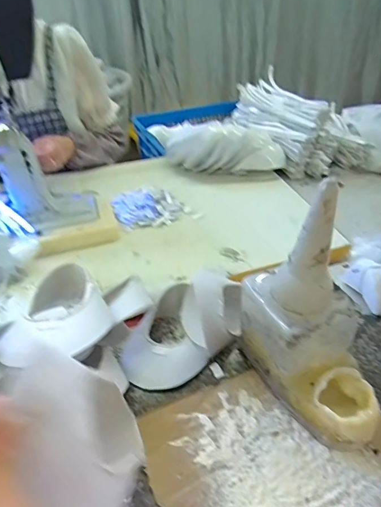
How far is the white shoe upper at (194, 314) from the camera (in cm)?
52.6
